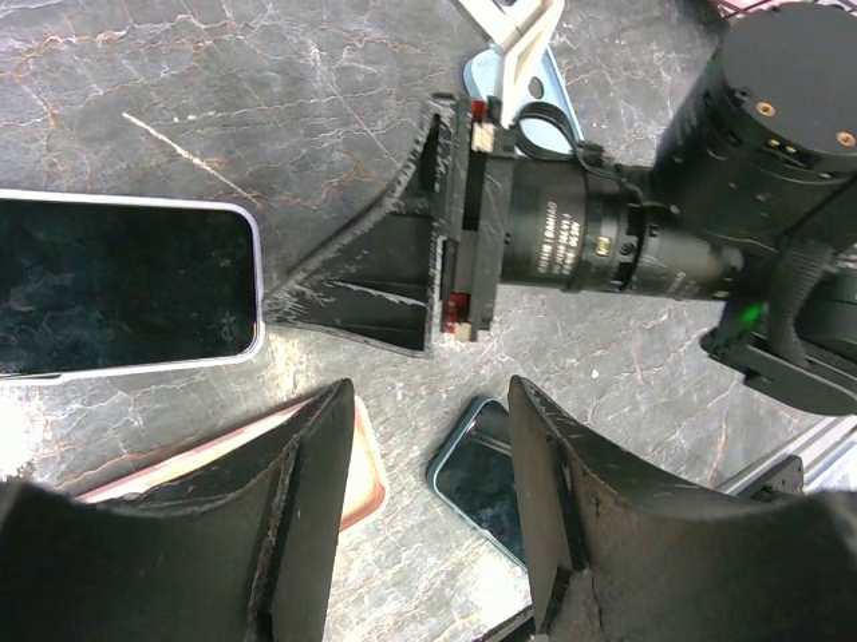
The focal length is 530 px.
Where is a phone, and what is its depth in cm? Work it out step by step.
Pixel: (121, 284)
Opposite edges: (131, 197), (131, 372)
Apparent size = 372 − 197 = 175 px
Real size ≈ 7.5 cm
Distance from the camera = focal length × real size ÷ apparent size = 530 × 7.5 ÷ 175 = 22.7 cm
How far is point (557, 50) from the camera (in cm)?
38.1
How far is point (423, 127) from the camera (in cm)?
18.3
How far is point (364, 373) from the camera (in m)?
0.299
